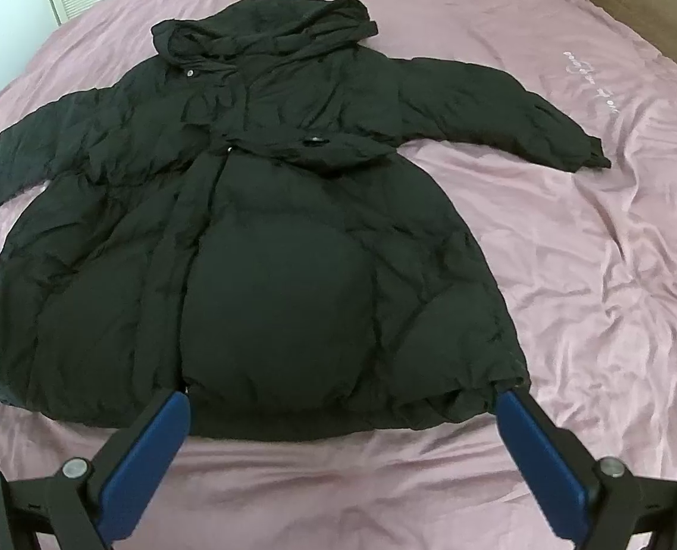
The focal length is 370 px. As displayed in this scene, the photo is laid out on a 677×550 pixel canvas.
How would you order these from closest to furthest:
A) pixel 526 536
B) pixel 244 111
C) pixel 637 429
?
1. pixel 526 536
2. pixel 637 429
3. pixel 244 111

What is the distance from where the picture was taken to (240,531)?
24.1cm

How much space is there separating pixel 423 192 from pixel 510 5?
2.663ft

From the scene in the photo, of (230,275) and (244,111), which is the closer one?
(230,275)

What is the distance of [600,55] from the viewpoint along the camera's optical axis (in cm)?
55.8

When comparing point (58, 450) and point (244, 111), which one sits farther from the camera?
point (244, 111)

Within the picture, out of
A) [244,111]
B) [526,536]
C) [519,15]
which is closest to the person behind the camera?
[526,536]

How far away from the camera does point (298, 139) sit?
1.298 feet

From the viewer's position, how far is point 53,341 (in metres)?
0.268

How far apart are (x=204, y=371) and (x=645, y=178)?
2.127 feet

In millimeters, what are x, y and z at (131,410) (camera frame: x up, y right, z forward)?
(-106, -164, 242)

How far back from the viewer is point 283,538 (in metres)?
0.241

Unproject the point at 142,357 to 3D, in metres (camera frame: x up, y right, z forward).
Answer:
(-0.063, -0.152, 0.250)

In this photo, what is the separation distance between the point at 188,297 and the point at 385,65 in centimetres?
47.7

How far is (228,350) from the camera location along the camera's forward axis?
243 millimetres

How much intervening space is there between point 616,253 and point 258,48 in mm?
672

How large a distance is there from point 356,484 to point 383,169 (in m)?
0.321

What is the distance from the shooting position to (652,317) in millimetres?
341

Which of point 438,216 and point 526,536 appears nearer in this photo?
point 526,536

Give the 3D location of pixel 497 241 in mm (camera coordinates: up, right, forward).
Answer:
(38, 182, 392)

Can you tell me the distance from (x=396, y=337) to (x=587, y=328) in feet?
0.784

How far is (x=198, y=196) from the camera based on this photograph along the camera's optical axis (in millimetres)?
351

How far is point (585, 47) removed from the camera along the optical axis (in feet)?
1.896
